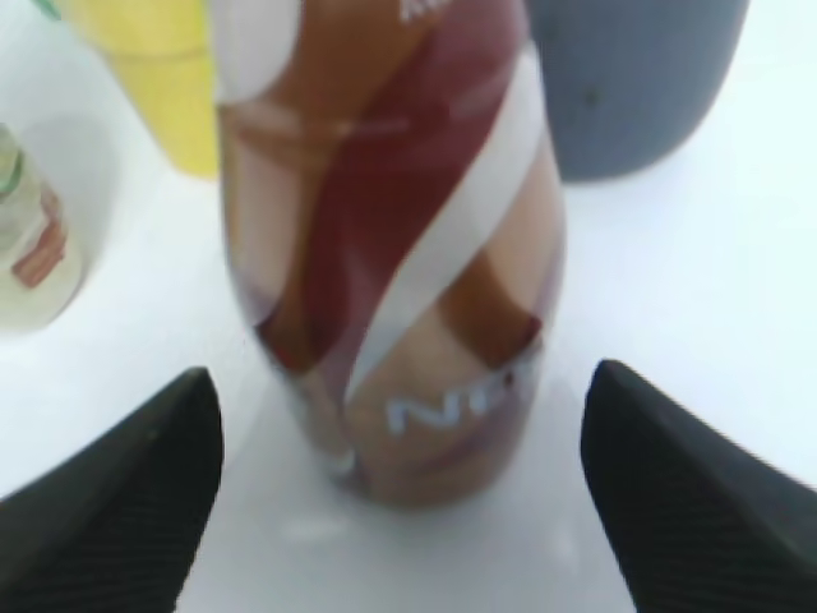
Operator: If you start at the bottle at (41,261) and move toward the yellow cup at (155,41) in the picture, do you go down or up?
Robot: up
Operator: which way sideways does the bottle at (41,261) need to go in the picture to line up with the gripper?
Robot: right
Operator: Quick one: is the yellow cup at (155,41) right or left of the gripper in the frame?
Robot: left
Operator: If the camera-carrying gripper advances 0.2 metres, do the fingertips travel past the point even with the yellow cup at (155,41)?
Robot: yep
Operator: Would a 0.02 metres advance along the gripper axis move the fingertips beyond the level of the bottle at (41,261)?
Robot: nope
